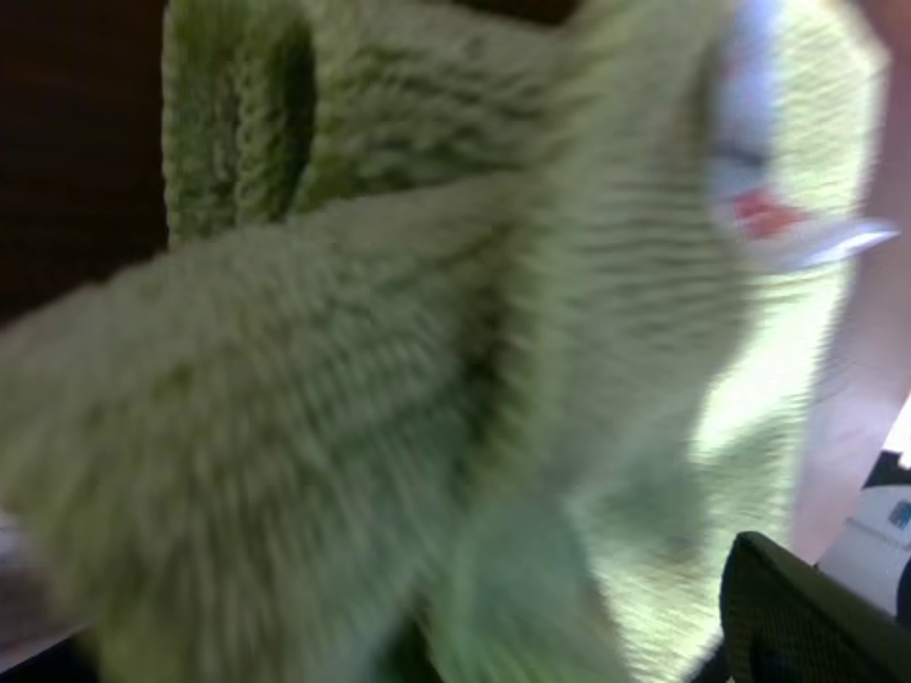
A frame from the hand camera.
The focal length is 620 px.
alignment move for the cloth seen at <397, 416>?
Left: 1.0cm / up: 3.3cm.
